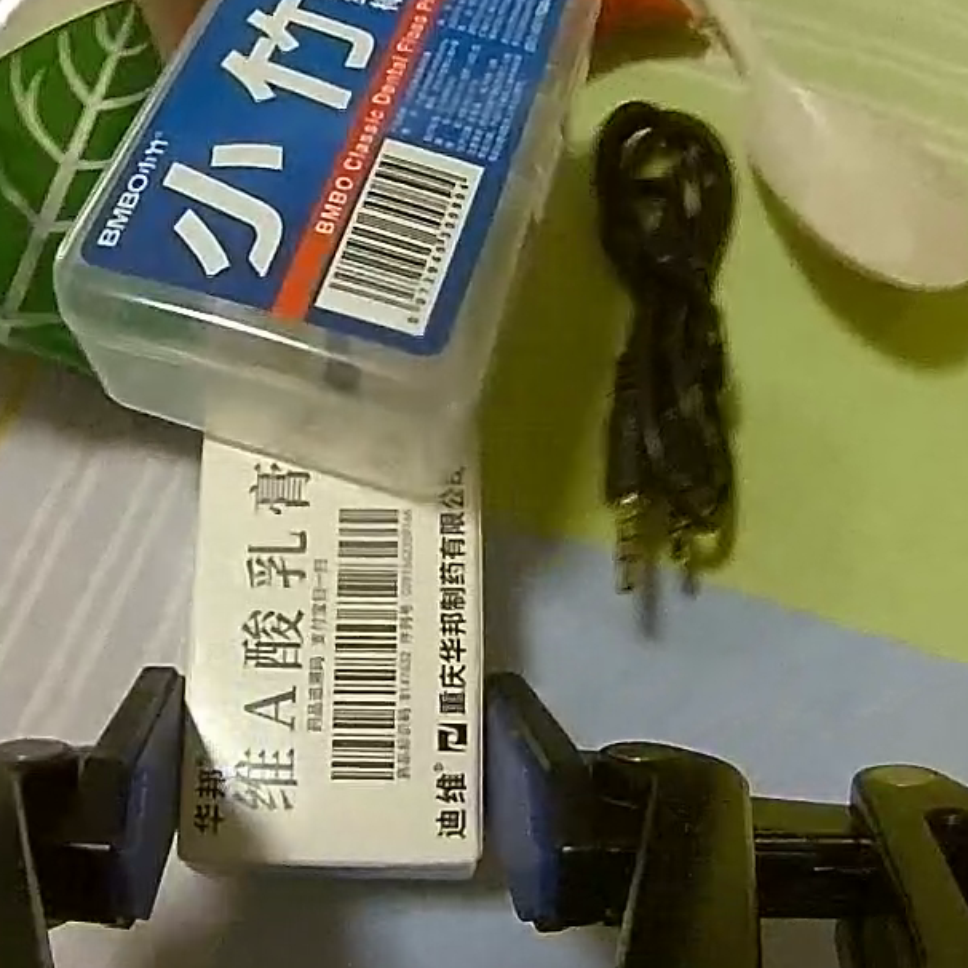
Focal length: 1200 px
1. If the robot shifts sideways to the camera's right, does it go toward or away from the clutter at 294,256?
Away from
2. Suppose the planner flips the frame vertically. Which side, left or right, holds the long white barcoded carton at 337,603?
Left
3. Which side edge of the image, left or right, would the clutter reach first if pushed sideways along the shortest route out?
Left
